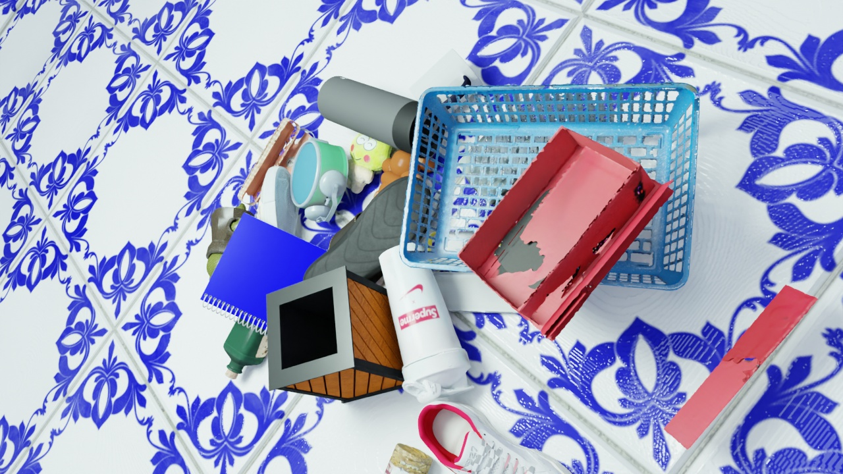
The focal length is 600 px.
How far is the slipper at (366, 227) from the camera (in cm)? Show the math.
Edge pixels: (403, 177), (325, 272)
Real size across the view: about 19.9 cm
Apparent size = sqrt((403 - 325)^2 + (272 - 177)^2) = 123 px
Distance from the camera = focal length * real size / apparent size = 600 * 19.9 / 123 = 97.1 cm
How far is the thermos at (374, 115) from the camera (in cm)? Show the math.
Edge pixels: (317, 96), (414, 129)
Real size across the view: about 17.2 cm
Apparent size = sqrt((414 - 317)^2 + (129 - 96)^2) = 102 px
Distance from the camera = focal length * real size / apparent size = 600 * 17.2 / 102 = 101.2 cm
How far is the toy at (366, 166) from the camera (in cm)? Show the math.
Edge pixels: (375, 139), (352, 191)
Real size across the view: about 10.1 cm
Apparent size = sqrt((375 - 352)^2 + (191 - 139)^2) = 57 px
Distance from the camera = focal length * real size / apparent size = 600 * 10.1 / 57 = 106.3 cm
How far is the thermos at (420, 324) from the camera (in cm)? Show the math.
Edge pixels: (397, 246), (426, 403)
Real size across the view: about 23.0 cm
Apparent size = sqrt((426 - 397)^2 + (403 - 246)^2) = 160 px
Distance from the camera = focal length * real size / apparent size = 600 * 23.0 / 160 = 86.2 cm
